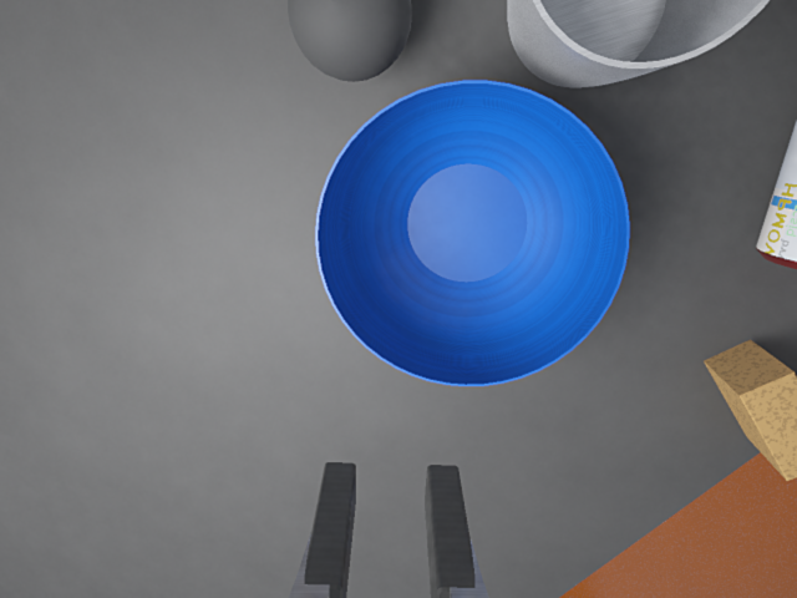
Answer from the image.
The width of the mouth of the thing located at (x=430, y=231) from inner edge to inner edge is 16 centimeters.
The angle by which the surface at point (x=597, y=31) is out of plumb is 90°.
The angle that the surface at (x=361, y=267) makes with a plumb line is 33°.
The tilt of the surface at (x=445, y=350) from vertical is 21°.
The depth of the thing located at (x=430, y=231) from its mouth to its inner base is 7 centimeters.
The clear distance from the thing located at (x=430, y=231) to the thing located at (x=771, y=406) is 11 centimeters.
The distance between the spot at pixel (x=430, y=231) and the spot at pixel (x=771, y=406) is 23 centimeters.
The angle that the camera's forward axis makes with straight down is 21°.
